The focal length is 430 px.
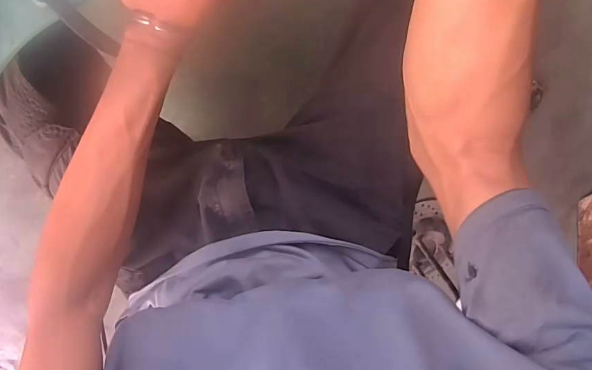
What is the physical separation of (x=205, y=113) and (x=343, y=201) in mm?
343

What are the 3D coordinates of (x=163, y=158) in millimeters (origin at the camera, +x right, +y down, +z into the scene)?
(-153, -30, 482)

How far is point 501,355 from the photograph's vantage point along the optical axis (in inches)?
8.25

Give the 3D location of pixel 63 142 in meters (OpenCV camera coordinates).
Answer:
(-0.246, -0.043, 0.407)

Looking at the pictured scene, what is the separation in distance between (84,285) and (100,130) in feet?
0.410

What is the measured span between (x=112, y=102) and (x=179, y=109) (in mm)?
389

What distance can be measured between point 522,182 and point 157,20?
295 mm

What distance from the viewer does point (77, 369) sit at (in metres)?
0.261

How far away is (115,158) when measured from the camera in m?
0.310

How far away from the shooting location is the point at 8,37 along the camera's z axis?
0.266 metres

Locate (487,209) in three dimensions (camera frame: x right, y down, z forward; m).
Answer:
(0.118, 0.017, 0.245)

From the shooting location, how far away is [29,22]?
26.8cm

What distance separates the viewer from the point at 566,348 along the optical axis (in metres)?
0.192

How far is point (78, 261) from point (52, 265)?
0.069 ft

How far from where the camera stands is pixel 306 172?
0.478 m

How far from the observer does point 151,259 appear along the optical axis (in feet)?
1.494

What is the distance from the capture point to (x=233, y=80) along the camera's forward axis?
68.9cm
